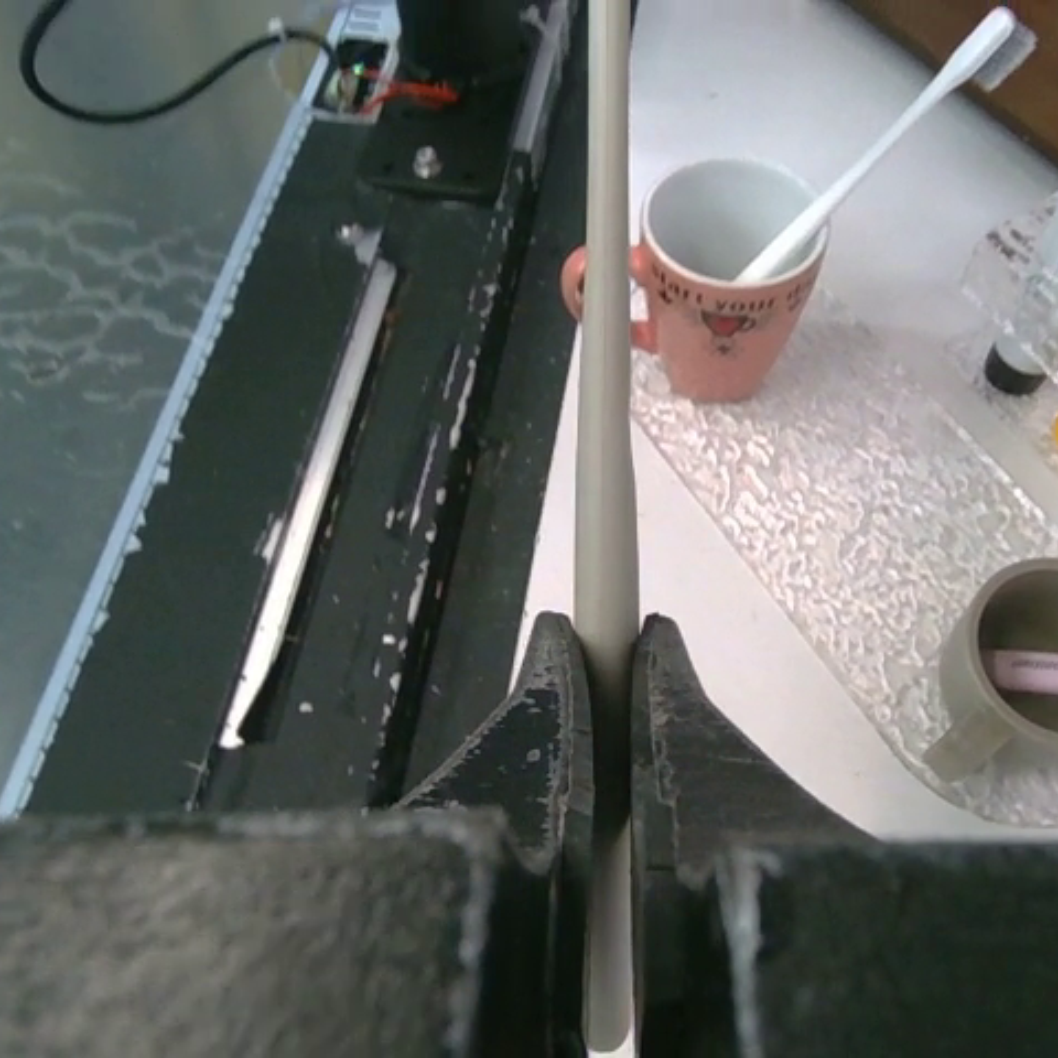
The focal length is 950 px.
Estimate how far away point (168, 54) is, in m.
0.516
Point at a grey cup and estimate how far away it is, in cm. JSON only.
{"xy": [1050, 605], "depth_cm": 33.4}
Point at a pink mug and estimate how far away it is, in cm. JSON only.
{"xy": [719, 320], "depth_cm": 35.0}
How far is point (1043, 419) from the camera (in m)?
0.419
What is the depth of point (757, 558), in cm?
38.5
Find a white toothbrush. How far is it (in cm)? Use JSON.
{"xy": [999, 45], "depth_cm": 29.9}
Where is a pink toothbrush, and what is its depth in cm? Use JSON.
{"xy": [1026, 671], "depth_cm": 32.8}
